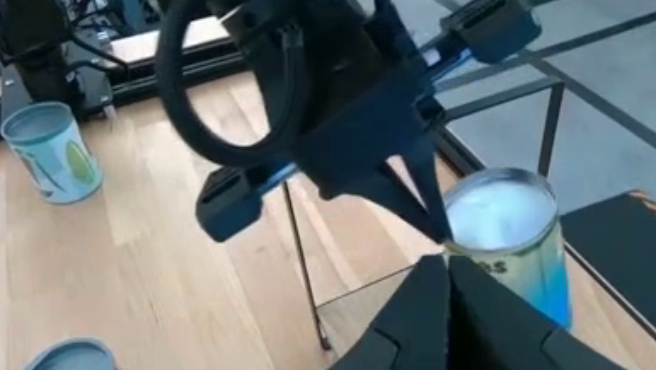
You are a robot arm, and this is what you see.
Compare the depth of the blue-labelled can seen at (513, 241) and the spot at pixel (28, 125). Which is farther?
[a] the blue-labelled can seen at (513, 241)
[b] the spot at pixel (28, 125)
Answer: b
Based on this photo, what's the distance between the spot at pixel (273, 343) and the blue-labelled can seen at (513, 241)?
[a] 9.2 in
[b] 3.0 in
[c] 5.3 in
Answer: a
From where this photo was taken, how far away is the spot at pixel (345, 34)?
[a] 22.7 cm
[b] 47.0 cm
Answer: a
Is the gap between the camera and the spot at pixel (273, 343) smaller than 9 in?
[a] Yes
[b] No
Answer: b
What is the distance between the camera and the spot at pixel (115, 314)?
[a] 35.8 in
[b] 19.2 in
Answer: b
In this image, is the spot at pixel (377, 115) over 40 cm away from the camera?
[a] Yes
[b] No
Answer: b
